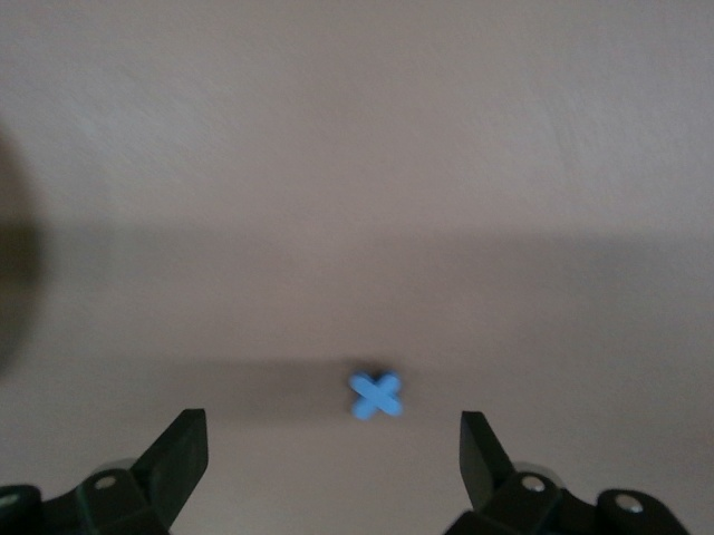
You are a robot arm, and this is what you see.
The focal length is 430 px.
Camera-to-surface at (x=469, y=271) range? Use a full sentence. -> The range from the camera to the surface at (x=469, y=271) is 220 millimetres.
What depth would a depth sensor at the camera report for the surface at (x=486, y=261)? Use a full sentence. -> The distance between the lens and the surface at (x=486, y=261) is 219 millimetres.
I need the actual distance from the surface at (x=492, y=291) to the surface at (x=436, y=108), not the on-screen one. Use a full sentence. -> A straight line from the surface at (x=492, y=291) to the surface at (x=436, y=108) would be 95 millimetres long.
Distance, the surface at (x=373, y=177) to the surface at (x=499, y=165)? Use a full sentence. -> The actual distance between the surface at (x=373, y=177) and the surface at (x=499, y=165) is close to 62 millimetres.
